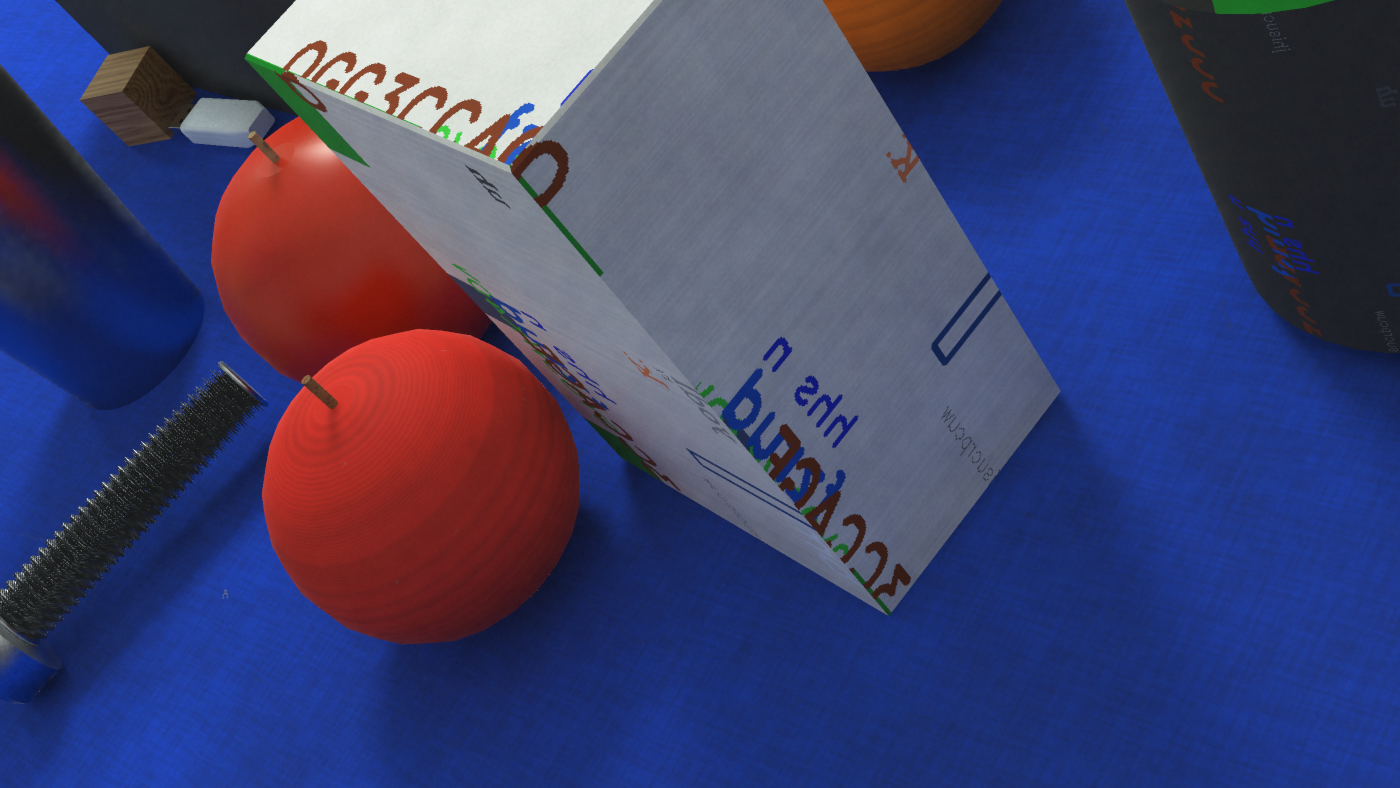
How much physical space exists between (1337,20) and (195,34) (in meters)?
0.456

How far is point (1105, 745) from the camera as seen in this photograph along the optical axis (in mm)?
344

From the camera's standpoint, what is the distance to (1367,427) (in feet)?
1.167

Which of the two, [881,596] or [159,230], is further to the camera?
[159,230]

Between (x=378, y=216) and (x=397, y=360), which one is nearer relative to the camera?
(x=397, y=360)

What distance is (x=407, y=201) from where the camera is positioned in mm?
365

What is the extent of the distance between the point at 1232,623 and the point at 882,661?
0.245 feet

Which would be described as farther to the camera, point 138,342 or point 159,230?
point 159,230

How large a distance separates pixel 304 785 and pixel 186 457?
0.120 m

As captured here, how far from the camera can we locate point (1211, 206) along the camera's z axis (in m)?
0.409

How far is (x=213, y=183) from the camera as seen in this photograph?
65.0cm

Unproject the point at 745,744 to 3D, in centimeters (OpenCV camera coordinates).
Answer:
(1.0, 7.6, 38.6)

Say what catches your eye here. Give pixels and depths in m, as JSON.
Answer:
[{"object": "bolt", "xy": [111, 529], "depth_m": 0.516}, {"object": "block", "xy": [137, 96], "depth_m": 0.674}]

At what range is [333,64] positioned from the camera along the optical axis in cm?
33.5

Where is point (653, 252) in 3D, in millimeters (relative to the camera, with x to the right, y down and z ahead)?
(-8, -25, 310)

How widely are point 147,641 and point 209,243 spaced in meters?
0.170

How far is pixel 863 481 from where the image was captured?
366 mm

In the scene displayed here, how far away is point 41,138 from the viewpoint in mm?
541
